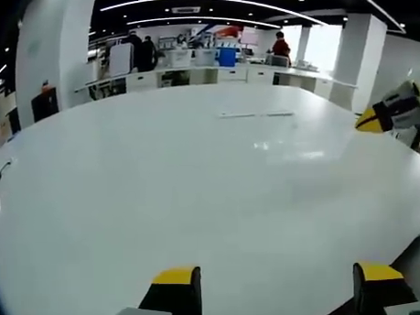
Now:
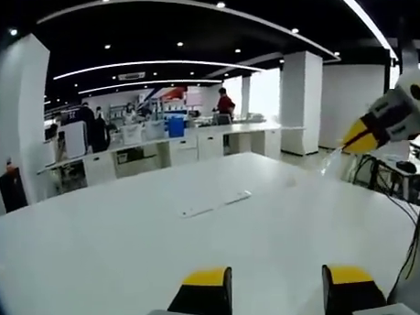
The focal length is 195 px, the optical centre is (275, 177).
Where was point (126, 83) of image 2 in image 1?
[179, 17]
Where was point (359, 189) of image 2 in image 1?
[400, 145]
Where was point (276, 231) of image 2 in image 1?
[314, 145]
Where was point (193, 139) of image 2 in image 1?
[243, 71]
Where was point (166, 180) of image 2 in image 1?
[210, 92]
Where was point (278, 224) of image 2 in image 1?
[316, 141]
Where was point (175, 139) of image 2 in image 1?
[224, 68]
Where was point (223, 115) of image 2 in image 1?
[277, 57]
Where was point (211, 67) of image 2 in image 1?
[272, 11]
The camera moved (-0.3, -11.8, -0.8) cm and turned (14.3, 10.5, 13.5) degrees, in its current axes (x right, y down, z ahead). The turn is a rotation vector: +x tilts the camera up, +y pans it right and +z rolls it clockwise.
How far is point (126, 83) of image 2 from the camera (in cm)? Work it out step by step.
Match in image 1: (179, 17)
Lens distortion: too large to triangulate
Depth by eye ~ 432.5 cm
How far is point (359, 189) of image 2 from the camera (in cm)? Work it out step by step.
Match in image 1: (400, 145)
Lens distortion: too large to triangulate
Depth by eye ~ 83.6 cm
